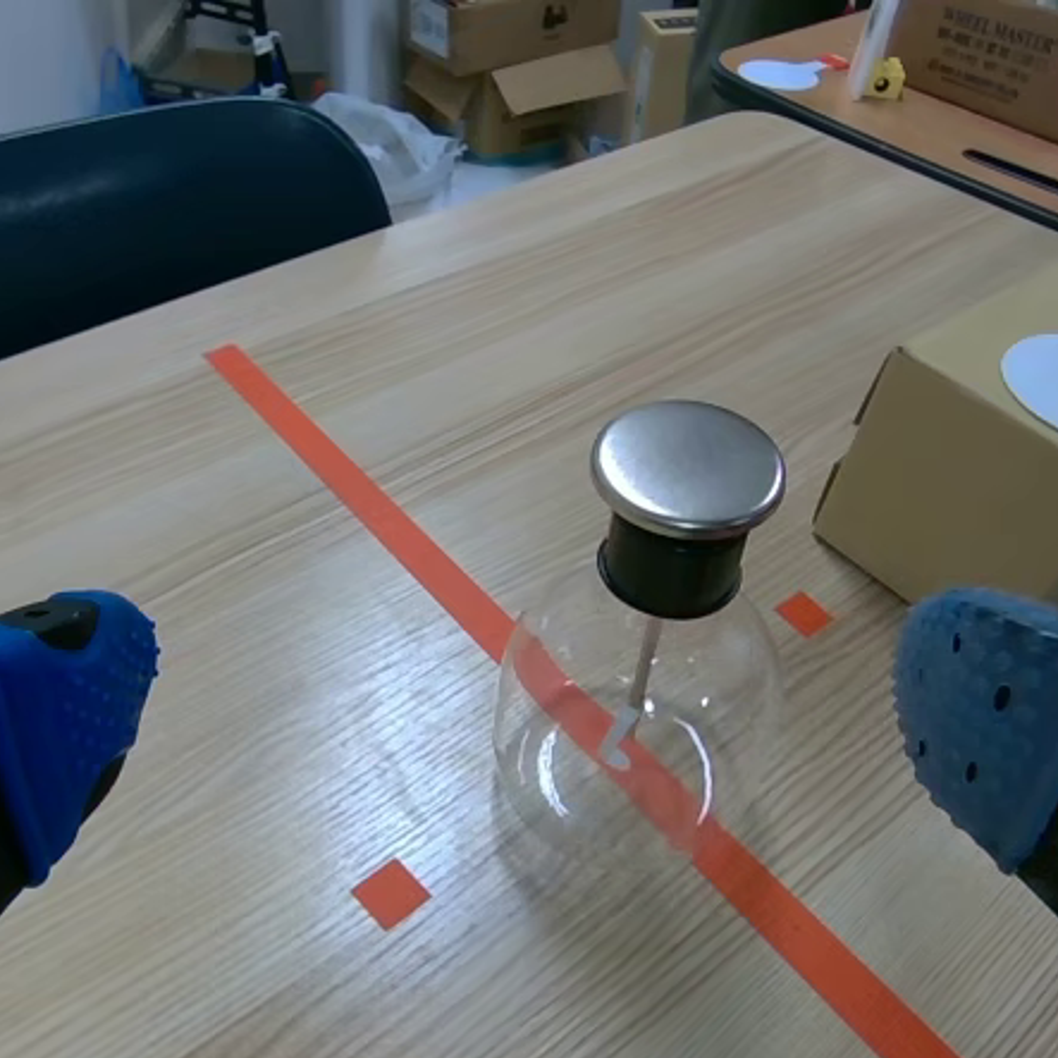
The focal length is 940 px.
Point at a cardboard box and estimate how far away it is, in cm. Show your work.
Pixel: (505, 41)
Edge pixels: (409, 38), (612, 38)
Apparent size = 612 - 409 = 203 px
Physical size ≈ 46.8 cm
Depth = focal length · physical size / apparent size = 940 · 46.8 / 203 = 216.7 cm
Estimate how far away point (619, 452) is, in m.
0.241
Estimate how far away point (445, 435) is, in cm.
48.4
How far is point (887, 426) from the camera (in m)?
0.379
